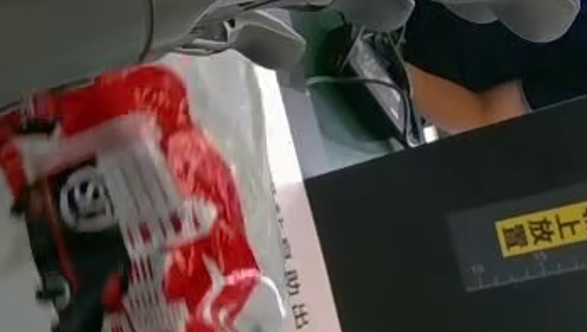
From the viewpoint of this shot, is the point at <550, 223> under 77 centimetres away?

yes

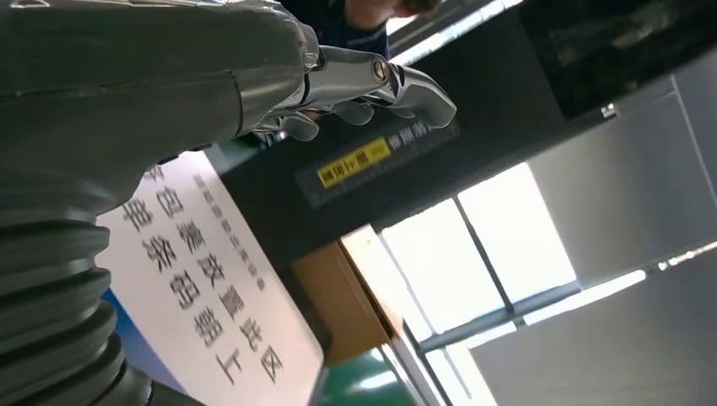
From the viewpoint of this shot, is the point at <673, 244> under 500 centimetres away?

yes

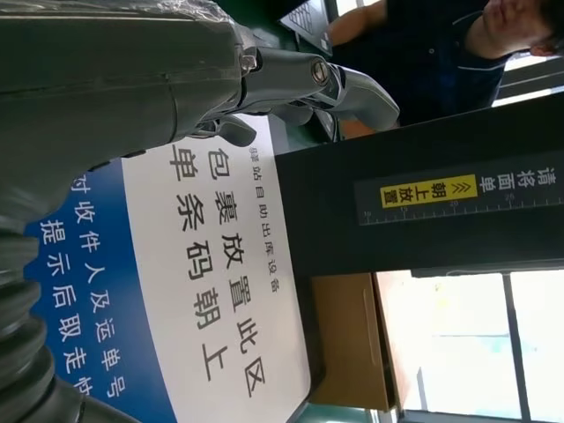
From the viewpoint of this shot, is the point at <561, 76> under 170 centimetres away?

no

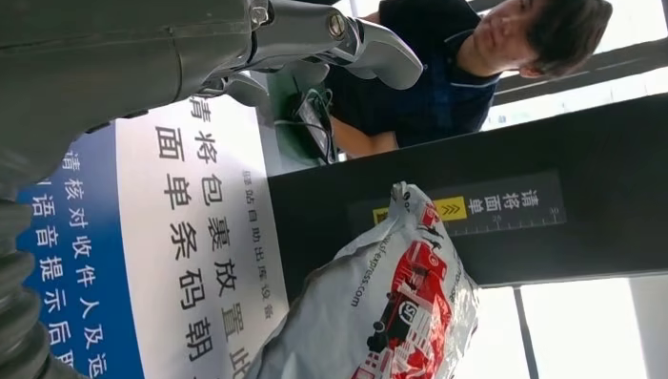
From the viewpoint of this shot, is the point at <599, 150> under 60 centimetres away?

yes

